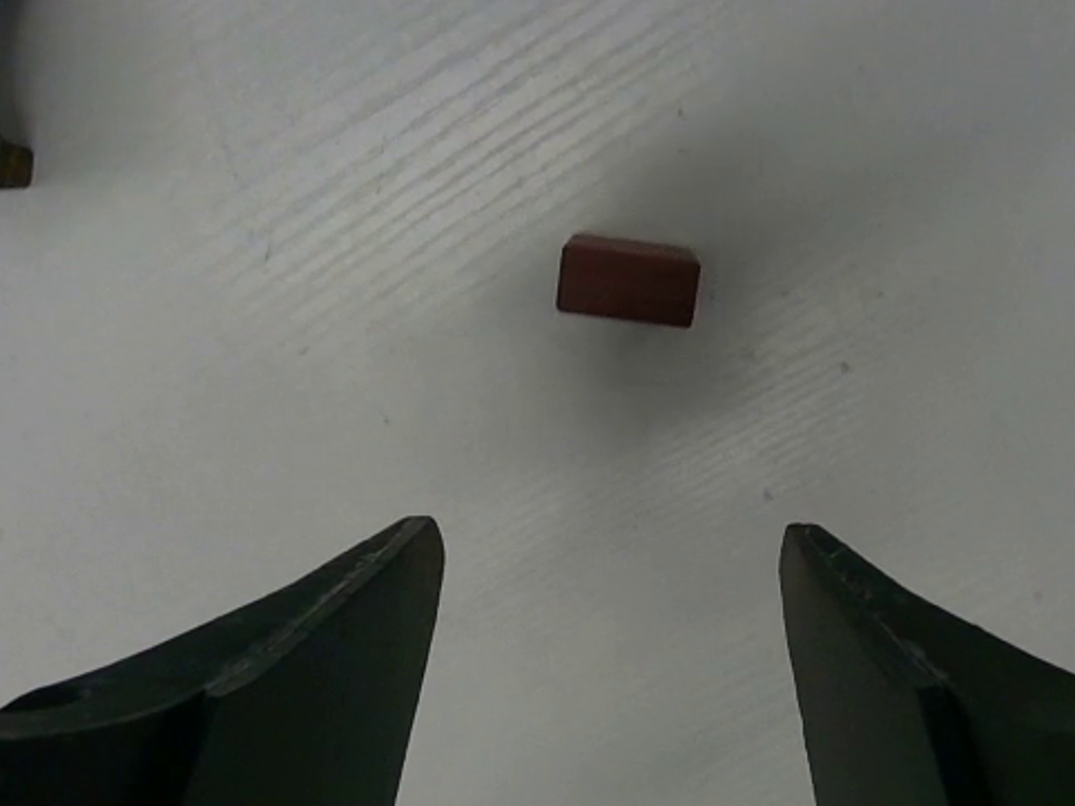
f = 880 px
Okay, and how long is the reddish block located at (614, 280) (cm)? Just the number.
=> 2.9
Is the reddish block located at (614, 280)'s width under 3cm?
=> yes
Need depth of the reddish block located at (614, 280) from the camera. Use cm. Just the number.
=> 18.5
